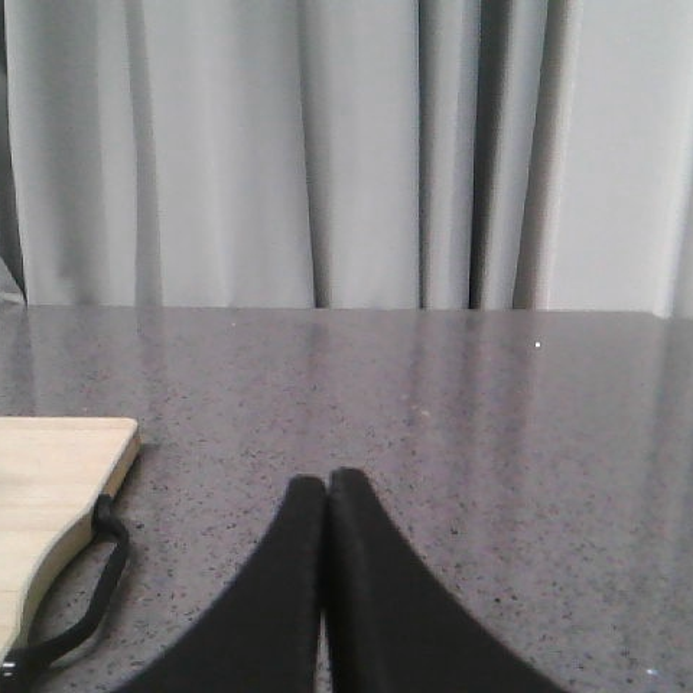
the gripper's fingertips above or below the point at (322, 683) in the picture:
above
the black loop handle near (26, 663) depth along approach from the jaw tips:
8.0 cm
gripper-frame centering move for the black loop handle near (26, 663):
9.9 cm left, 11.0 cm down
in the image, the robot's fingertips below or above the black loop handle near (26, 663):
above
